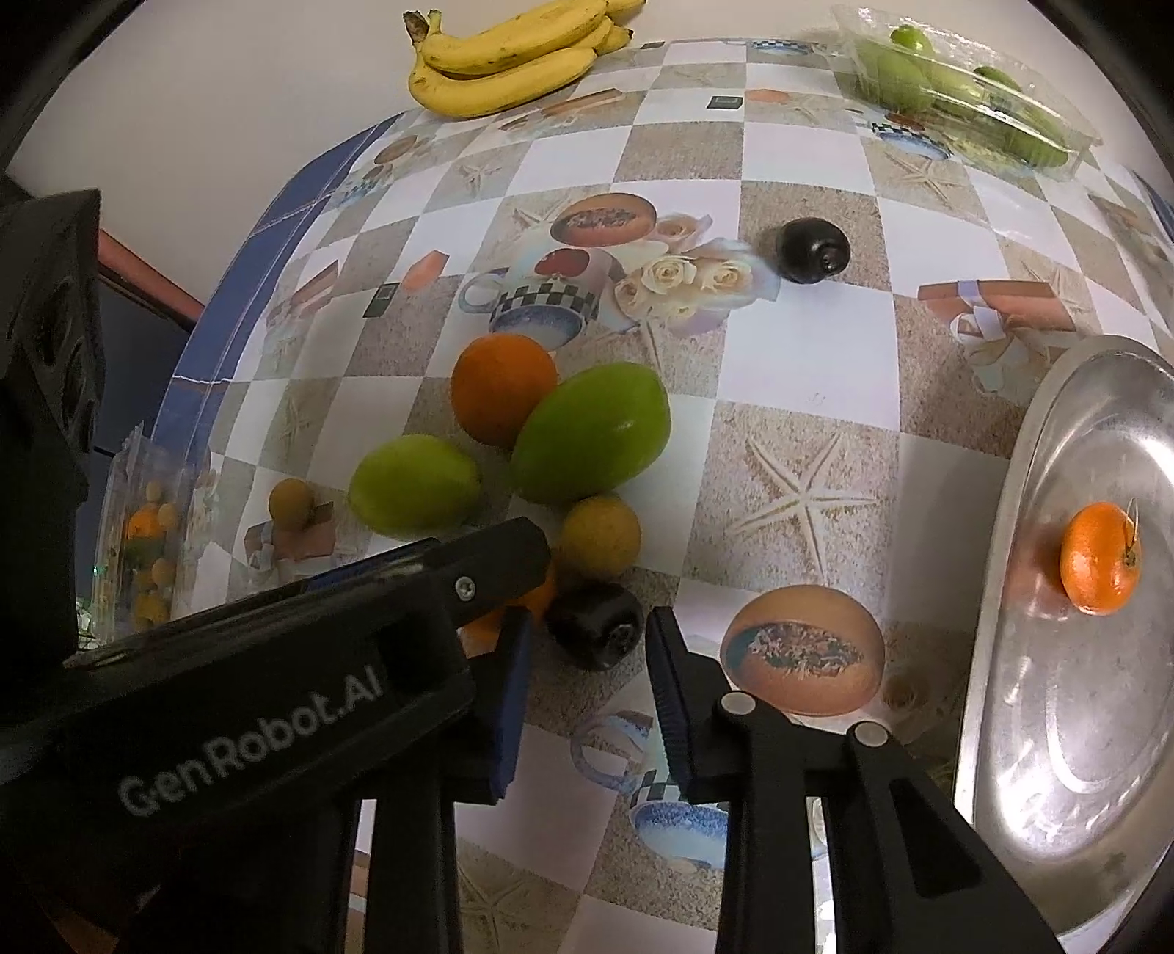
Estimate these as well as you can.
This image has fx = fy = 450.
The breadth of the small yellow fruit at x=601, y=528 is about 2 cm.
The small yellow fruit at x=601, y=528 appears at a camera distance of 13 cm.
